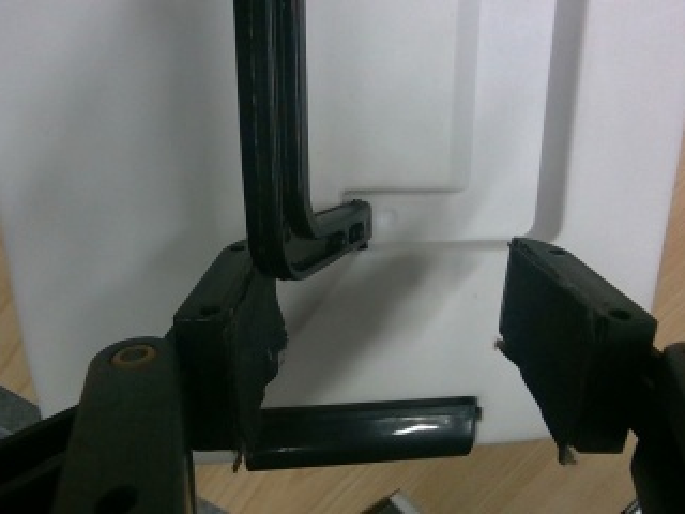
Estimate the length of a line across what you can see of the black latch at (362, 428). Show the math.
True size: about 1.9 cm
Edges: (361, 404), (365, 464)
Size in pixels = sqrt((365 - 361)^2 + (464 - 404)^2) = 60 px
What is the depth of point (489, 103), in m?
0.123
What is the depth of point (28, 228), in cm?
11.5
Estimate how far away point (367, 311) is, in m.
0.131
